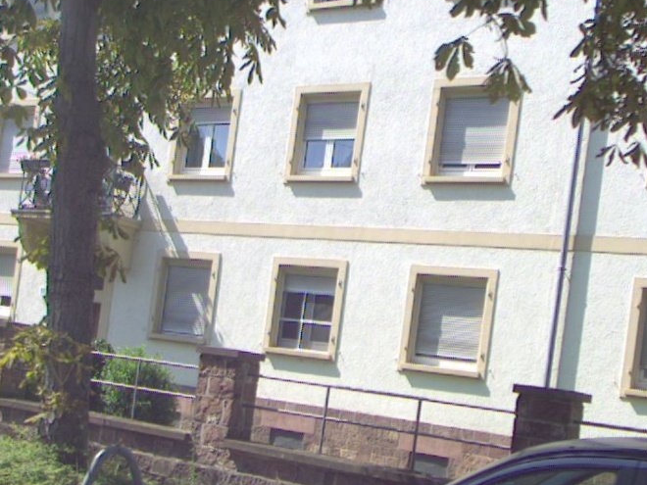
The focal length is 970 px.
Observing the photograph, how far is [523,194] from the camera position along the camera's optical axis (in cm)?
1551

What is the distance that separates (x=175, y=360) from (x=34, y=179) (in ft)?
16.8

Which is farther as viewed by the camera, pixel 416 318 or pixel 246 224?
pixel 246 224

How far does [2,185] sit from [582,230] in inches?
507

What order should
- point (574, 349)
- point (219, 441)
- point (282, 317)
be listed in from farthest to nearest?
point (282, 317) → point (574, 349) → point (219, 441)

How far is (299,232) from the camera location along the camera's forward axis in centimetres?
1741

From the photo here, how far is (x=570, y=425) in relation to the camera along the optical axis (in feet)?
27.8

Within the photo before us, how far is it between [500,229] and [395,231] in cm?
182

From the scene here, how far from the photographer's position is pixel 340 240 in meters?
17.0

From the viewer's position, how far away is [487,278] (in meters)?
15.5

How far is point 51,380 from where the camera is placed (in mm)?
6485

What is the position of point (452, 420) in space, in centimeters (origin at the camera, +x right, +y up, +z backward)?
(206, -275, -1535)

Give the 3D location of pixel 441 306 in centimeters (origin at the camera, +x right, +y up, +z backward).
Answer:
(194, -103, -1599)

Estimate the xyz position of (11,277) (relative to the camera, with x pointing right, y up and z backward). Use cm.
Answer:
(-689, -76, -2117)

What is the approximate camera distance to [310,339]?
56.3 ft

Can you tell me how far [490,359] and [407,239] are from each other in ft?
8.04

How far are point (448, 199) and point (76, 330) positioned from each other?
10.4 metres

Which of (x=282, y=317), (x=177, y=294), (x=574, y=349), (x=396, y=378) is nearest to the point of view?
(x=574, y=349)

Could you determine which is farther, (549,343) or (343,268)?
(343,268)

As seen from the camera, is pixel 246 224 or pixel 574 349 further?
pixel 246 224

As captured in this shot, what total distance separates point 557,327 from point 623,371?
1147 millimetres

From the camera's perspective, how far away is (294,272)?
17499mm

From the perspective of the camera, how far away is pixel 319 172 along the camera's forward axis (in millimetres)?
17678
